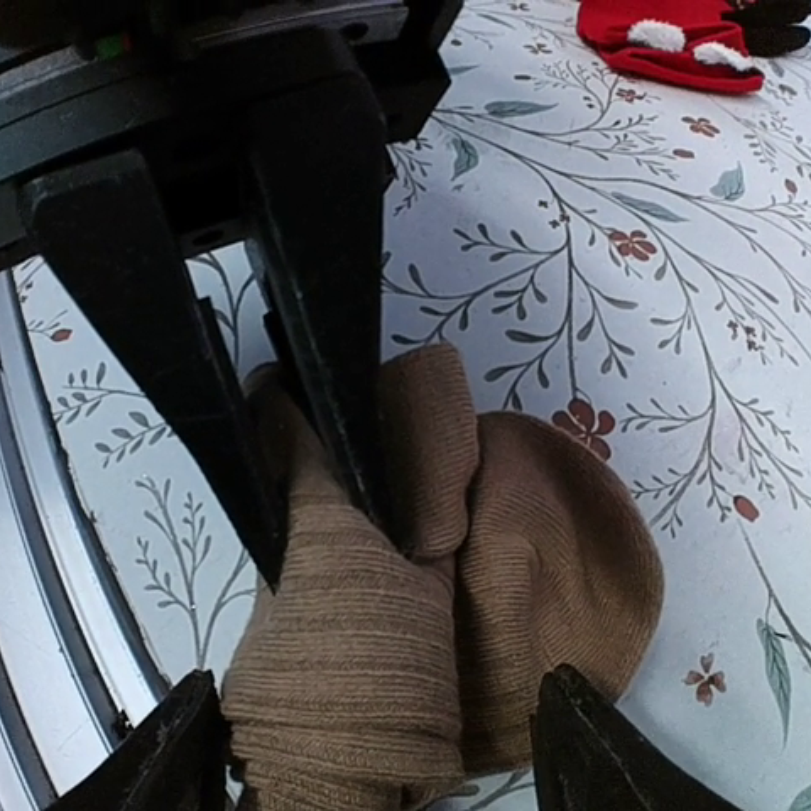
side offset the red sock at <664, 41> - right: 132mm
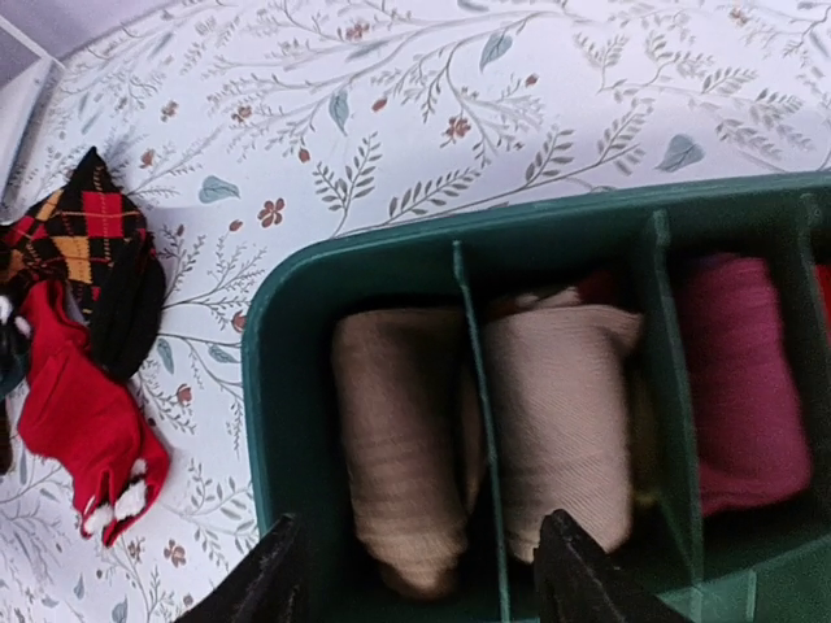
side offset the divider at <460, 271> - right: 11mm
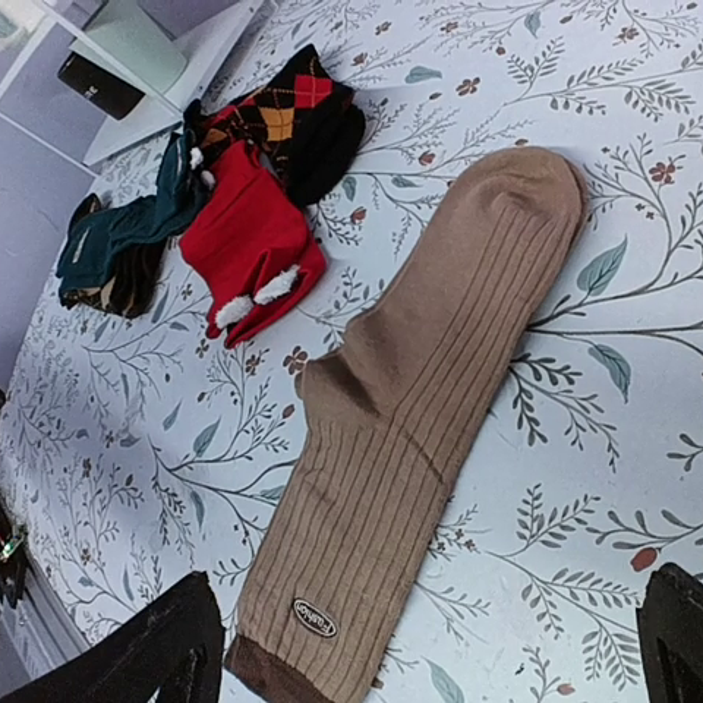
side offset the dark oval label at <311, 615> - left: 56mm
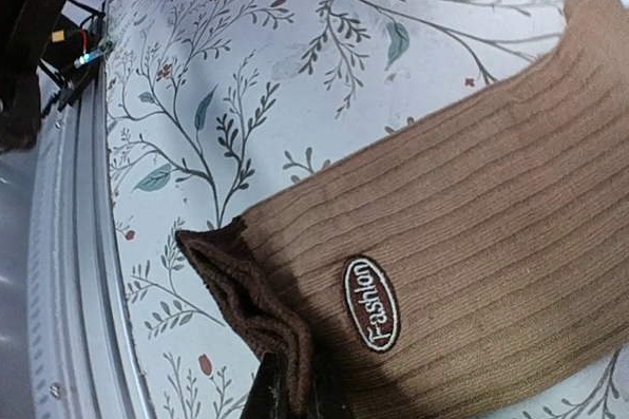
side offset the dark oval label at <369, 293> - right: 19mm
